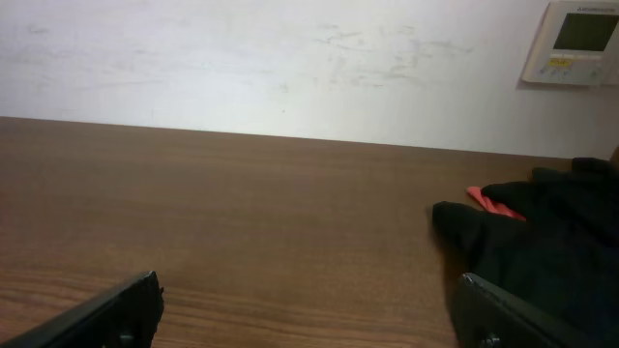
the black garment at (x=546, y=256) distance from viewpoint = 32 centimetres.
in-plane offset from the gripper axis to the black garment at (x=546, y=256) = 24 centimetres to the right / 14 centimetres down.
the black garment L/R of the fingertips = Right.
